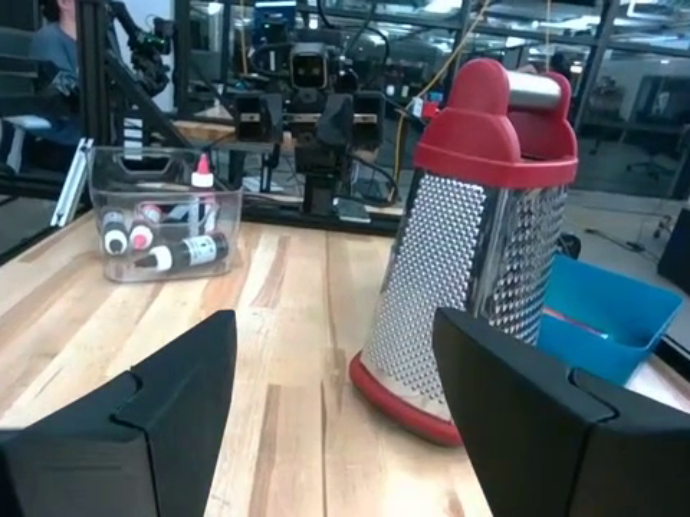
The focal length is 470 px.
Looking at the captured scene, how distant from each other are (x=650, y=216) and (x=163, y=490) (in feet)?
18.877

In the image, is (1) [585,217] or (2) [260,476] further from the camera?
(1) [585,217]

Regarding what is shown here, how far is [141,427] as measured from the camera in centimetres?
5.7

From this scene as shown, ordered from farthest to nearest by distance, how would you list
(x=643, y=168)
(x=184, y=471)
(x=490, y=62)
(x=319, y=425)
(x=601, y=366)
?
(x=643, y=168), (x=601, y=366), (x=319, y=425), (x=490, y=62), (x=184, y=471)

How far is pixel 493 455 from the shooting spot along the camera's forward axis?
85 millimetres

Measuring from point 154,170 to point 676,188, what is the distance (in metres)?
5.614

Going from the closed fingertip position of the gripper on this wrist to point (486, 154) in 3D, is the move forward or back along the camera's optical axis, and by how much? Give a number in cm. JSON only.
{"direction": "forward", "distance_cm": 17.8}

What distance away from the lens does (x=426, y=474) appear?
321 mm

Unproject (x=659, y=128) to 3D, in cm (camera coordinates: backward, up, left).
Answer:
(-484.6, 128.0, -307.3)

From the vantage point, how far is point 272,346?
0.432 meters

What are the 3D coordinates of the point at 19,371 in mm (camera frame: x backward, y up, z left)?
(-346, -89, 256)

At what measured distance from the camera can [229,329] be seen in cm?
9.6

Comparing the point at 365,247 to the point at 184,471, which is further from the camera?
the point at 365,247

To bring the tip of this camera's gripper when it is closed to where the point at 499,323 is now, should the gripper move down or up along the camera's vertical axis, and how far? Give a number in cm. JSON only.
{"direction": "down", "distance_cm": 2.6}

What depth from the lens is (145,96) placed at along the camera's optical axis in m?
0.690

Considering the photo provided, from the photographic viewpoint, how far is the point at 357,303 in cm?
53.9

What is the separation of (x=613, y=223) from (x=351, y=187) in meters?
4.415

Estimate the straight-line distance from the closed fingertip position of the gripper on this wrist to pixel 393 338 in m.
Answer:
0.244

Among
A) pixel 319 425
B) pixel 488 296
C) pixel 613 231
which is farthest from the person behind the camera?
pixel 613 231

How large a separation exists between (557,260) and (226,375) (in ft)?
1.848

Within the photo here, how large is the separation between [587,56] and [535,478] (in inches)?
224.50

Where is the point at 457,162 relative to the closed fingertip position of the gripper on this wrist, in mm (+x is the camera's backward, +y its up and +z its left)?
(-187, 77, -68)

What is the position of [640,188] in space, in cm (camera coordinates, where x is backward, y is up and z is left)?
(-504.9, 71.6, -301.5)

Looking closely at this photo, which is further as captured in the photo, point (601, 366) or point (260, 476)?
point (601, 366)

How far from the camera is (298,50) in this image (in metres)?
0.565

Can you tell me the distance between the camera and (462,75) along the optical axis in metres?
0.292

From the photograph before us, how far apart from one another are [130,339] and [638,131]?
5.623 meters
